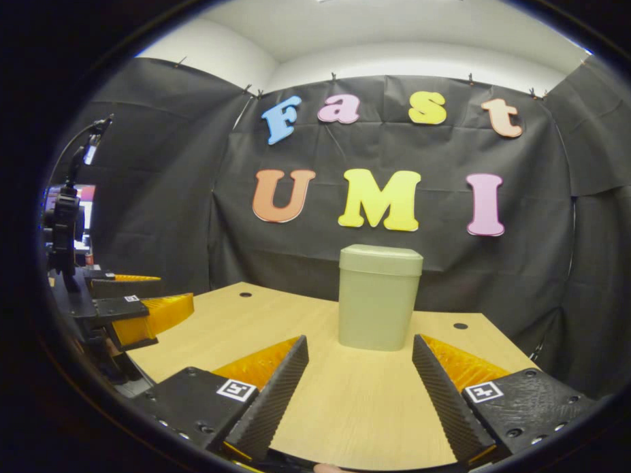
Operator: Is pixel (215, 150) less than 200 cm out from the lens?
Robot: yes
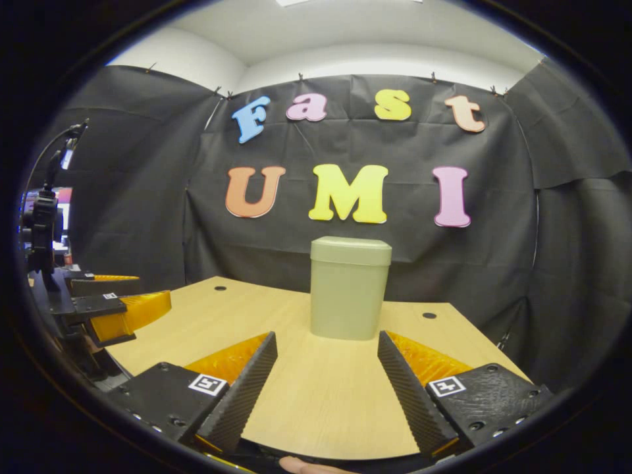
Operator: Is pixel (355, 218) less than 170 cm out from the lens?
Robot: yes
